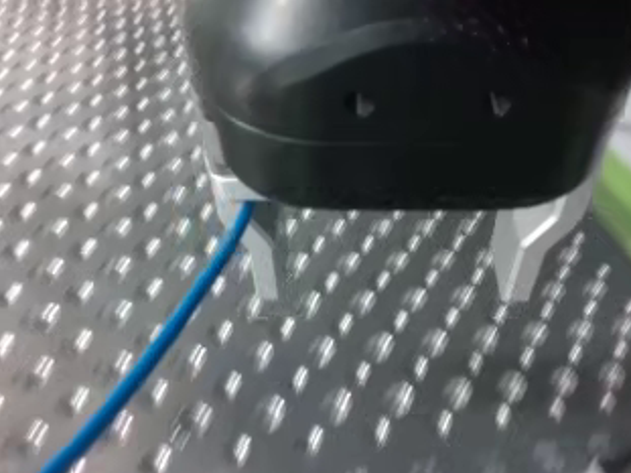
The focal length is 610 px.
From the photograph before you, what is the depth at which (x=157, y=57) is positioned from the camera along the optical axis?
1.087ft

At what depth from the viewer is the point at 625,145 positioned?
1.178 ft

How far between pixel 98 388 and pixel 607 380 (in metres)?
0.161

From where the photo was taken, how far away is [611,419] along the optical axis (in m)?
0.190

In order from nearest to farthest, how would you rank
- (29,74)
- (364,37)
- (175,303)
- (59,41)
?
(364,37)
(175,303)
(29,74)
(59,41)

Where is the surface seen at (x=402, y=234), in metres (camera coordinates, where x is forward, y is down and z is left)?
(0.248, -0.001, -0.035)

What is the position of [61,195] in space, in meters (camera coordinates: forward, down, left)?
(0.229, -0.015, 0.091)

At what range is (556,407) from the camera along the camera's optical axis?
0.191 m

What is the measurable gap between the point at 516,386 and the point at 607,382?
0.115ft

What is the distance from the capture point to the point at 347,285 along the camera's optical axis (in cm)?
21.8

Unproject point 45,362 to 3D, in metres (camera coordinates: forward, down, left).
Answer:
(0.172, 0.034, 0.074)

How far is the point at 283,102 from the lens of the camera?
8.0 centimetres

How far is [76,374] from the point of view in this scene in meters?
0.171

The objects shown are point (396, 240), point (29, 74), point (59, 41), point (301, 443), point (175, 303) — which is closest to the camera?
point (301, 443)

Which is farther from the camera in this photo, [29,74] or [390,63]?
[29,74]

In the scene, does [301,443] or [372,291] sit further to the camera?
[372,291]

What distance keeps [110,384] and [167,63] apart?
206 millimetres

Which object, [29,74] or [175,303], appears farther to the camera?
[29,74]

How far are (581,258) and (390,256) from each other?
8.7cm

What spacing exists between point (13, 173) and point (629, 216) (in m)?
0.269

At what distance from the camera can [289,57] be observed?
0.251 ft

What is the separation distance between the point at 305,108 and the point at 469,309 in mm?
157

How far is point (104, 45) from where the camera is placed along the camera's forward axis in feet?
1.084
